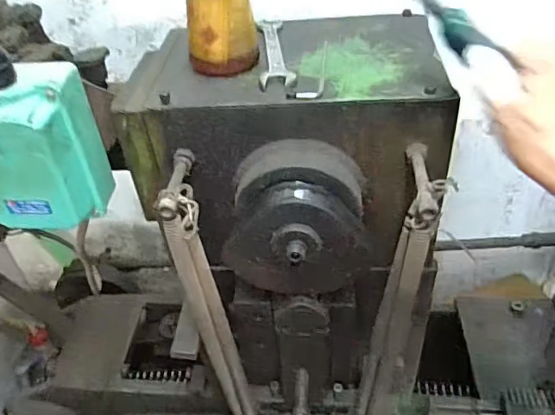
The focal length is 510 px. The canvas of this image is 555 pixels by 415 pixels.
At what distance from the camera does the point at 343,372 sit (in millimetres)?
617

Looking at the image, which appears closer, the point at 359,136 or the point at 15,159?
the point at 15,159

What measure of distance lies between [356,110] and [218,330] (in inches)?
10.19

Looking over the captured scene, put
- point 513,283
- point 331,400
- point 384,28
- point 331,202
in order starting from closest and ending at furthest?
point 331,202
point 384,28
point 331,400
point 513,283

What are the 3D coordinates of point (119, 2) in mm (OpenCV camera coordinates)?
(-299, -388, 951)

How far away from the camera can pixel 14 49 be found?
0.535 metres

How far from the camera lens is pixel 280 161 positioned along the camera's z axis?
1.455ft

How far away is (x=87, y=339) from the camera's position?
818mm

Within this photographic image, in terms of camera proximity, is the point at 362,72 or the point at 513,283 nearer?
the point at 362,72

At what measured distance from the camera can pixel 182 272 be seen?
463 mm

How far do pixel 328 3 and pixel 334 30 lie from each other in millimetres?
470

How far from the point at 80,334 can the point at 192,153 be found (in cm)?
51.3

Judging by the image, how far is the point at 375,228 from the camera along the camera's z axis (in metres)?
0.497

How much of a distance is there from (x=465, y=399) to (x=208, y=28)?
613 mm

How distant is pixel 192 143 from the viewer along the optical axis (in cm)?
46.9

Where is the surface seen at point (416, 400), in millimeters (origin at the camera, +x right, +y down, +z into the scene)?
(198, 276, 734)

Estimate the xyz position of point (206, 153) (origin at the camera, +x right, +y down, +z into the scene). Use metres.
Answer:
(-0.066, -0.051, 0.474)

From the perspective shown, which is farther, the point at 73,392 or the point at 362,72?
the point at 73,392

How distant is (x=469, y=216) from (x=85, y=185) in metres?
1.142

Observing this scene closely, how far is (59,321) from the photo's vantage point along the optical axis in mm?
913

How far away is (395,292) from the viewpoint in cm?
45.9

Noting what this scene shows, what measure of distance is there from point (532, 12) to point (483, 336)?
0.644 meters

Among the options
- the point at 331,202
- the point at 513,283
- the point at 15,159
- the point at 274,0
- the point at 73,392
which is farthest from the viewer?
the point at 513,283
